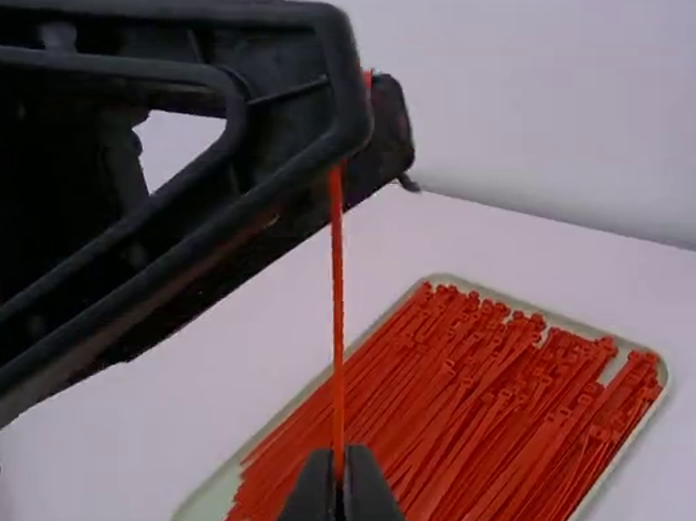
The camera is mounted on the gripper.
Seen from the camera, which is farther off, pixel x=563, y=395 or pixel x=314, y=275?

pixel x=314, y=275

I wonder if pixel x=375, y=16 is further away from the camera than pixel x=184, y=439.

Yes

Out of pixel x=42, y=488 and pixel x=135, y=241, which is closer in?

pixel x=135, y=241

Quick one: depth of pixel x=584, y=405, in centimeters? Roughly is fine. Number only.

39

